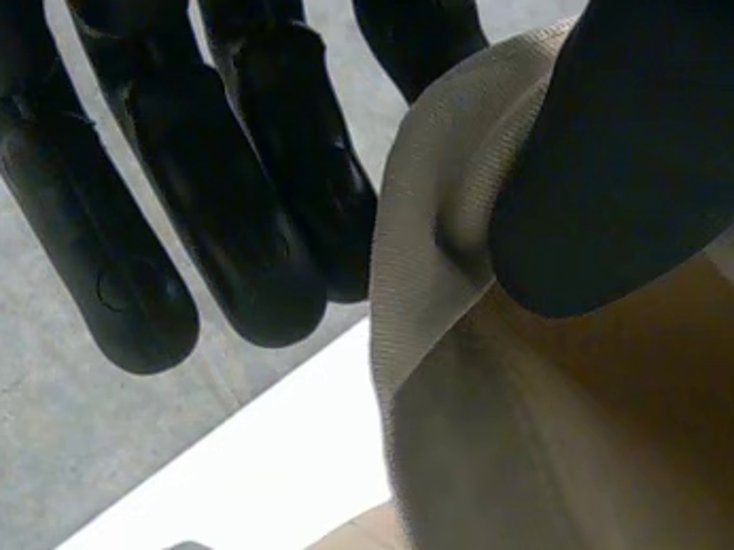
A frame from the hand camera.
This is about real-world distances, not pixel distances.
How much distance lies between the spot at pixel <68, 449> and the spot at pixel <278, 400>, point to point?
8 inches
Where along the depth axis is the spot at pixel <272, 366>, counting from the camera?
33 inches
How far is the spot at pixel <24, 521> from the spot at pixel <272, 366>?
11 inches
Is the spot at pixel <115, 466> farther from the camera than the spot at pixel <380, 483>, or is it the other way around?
The spot at pixel <115, 466>
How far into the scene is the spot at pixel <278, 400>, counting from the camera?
31 inches
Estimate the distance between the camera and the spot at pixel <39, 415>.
28 inches
